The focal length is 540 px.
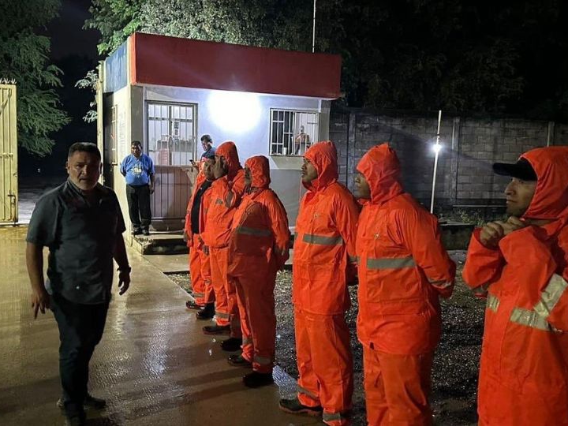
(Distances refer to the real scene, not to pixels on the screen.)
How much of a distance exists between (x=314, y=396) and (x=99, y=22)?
58.5 ft

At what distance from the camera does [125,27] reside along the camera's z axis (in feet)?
55.7

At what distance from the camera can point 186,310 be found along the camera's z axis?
19.1 feet

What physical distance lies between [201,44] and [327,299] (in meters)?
7.59

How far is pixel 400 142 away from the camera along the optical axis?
13799mm

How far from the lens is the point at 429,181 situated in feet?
46.1

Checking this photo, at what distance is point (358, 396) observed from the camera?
13.7ft

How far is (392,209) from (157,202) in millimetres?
7941

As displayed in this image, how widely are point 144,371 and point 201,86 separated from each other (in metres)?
6.72

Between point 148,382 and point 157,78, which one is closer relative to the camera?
point 148,382

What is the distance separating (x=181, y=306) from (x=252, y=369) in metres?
2.02

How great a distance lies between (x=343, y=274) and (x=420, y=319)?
2.33 feet

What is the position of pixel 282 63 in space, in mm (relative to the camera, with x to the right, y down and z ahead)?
(-27, -2910, 10540)

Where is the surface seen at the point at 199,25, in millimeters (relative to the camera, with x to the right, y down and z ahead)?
(-2448, -5452, 15650)

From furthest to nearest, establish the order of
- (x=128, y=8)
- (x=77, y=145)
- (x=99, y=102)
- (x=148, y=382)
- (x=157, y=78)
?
1. (x=128, y=8)
2. (x=99, y=102)
3. (x=157, y=78)
4. (x=148, y=382)
5. (x=77, y=145)

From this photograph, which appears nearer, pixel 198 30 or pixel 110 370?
pixel 110 370

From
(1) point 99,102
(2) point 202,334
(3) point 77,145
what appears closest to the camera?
(3) point 77,145

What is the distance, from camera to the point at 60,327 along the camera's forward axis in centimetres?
318

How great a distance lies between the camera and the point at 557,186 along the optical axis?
2.19 metres

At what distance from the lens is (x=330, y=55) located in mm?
10958

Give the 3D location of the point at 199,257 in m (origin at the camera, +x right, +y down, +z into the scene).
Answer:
(-0.93, 0.49, 5.86)

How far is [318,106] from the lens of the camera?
11.2 m

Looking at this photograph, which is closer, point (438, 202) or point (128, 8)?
point (438, 202)
